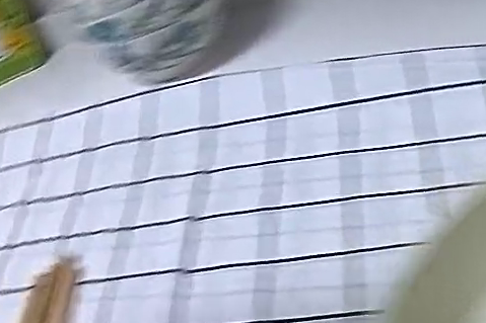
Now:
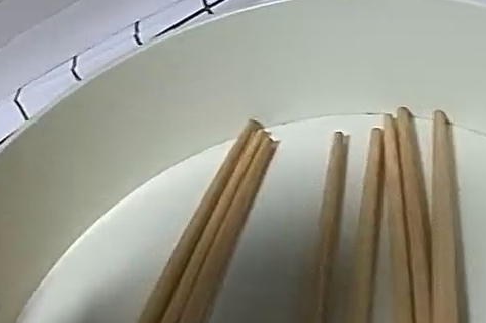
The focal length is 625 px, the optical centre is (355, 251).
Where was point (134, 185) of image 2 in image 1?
out of view
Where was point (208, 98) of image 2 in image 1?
out of view
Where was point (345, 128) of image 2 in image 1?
out of view
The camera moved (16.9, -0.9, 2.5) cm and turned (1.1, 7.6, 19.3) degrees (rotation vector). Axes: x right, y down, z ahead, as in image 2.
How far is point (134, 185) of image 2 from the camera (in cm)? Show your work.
Match in image 1: out of view, so can't triangulate
Depth by eye ≈ 26.7 cm
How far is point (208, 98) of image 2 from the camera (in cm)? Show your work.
Match in image 1: out of view, so can't triangulate
Depth by eye ≈ 25.4 cm
